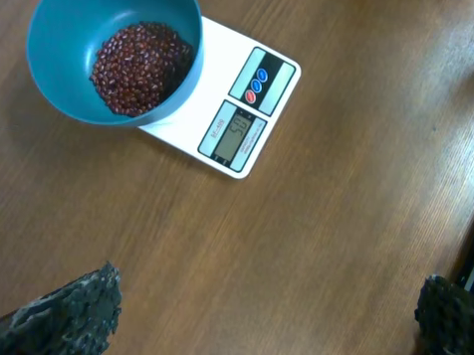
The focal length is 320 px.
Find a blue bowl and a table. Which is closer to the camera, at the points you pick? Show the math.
Blue bowl: pixel (60, 42), depth ~ 32.9 cm
Table: pixel (355, 196), depth ~ 37.0 cm
Depths: 32.9 < 37.0
Closer to the camera: blue bowl
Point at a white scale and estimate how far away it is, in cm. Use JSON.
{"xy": [224, 52], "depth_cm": 37.5}
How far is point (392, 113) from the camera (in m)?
0.38
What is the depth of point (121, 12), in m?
0.36
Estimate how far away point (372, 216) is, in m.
0.37
